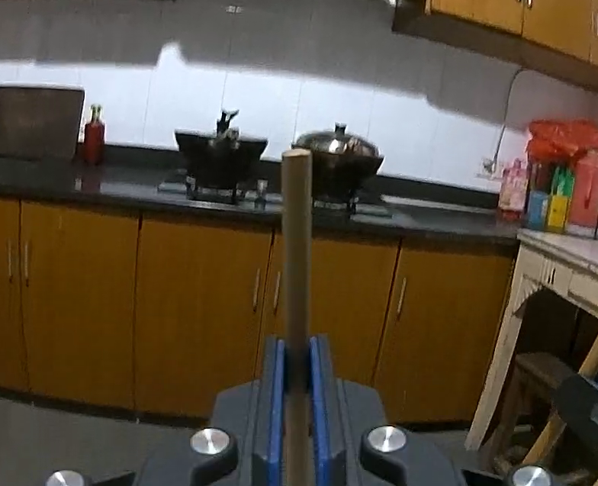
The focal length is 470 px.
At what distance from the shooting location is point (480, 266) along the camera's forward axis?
139.6 cm

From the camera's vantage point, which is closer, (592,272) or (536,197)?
(592,272)

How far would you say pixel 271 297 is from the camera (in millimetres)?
1343

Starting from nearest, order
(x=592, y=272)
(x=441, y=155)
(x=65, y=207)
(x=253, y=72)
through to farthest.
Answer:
(x=592, y=272) < (x=65, y=207) < (x=253, y=72) < (x=441, y=155)

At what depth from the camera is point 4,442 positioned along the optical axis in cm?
112.7

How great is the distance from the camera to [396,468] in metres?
0.072

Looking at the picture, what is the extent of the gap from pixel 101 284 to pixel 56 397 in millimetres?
468

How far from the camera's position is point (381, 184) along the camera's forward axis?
186.7cm

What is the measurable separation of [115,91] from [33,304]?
0.887 m

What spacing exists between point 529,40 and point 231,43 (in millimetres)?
1139

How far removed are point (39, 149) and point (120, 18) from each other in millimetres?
607

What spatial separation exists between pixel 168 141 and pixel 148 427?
1052 millimetres

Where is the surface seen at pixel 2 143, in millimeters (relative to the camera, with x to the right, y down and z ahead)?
(-1183, -392, 1572)

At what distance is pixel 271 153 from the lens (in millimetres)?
1784

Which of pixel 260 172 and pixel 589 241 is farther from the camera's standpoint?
pixel 260 172

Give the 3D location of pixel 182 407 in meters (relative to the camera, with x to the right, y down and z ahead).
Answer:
(-0.373, 0.528, 1.412)

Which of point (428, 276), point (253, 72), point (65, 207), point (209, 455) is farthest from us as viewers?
point (253, 72)

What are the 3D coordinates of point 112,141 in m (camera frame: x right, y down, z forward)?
(-0.729, -0.395, 1.702)

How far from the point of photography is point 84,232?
4.020ft

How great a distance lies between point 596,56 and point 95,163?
2.027 meters

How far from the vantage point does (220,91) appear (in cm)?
172.0

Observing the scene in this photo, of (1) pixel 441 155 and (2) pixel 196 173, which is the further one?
(1) pixel 441 155

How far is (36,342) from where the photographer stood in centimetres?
128.9
